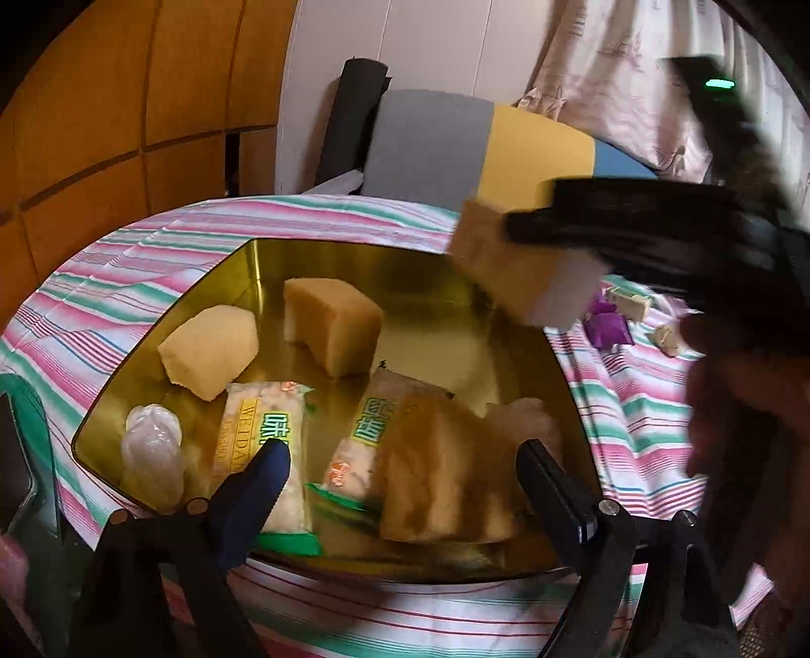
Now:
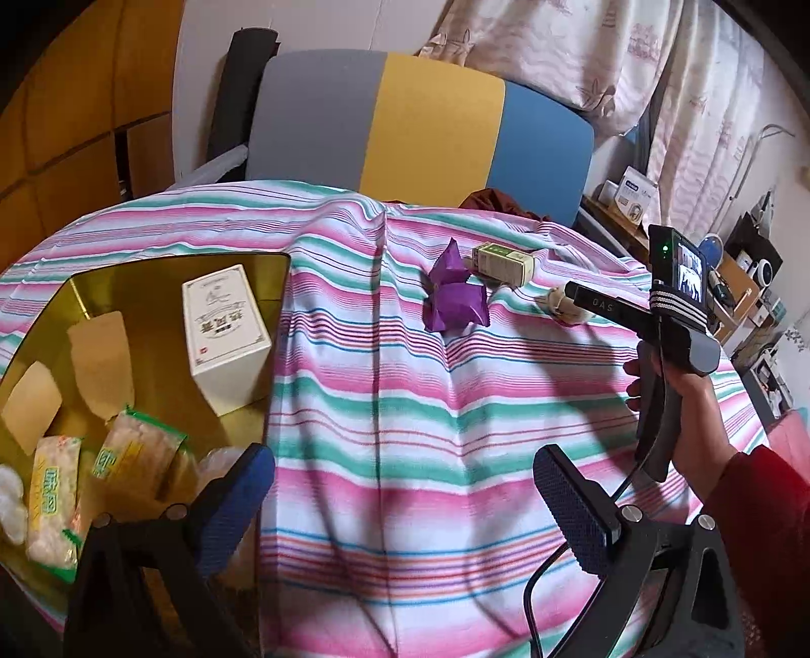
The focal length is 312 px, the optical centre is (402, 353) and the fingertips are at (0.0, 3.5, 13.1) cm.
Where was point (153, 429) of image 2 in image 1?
[427, 385]
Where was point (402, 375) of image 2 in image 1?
[594, 371]
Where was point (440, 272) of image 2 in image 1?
[594, 305]
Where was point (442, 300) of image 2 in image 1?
[599, 325]
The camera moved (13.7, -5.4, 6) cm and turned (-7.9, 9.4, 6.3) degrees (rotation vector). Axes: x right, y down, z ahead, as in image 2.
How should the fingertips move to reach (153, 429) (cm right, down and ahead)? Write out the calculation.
Same point in image 1: (427, 385)
Lens distortion: too large to triangulate
Estimated depth: about 14.2 cm
Right of the camera: about -15.4 cm
Down from the camera: about 4.7 cm
Offset = (right, down, depth) - fingertips = (-15.4, 4.7, 14.2) - (0.0, 3.5, 13.1) = (-15.4, 1.2, 1.1) cm
Between the fingers? no
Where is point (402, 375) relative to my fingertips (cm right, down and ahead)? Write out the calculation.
Same point in image 1: (594, 371)
Lens distortion: too large to triangulate
Estimated depth: about 22.1 cm
Right of the camera = (x - centre x) * depth / focal length = (402 - 402) * 22.1 / 312 = 0.0 cm
Down from the camera = (y - centre y) * depth / focal length = (375 - 353) * 22.1 / 312 = 1.6 cm
Offset = (right, down, depth) - fingertips = (0.0, 1.6, 22.1) - (0.0, 3.5, 13.1) = (0.0, -1.9, 9.0) cm
Between the fingers? no
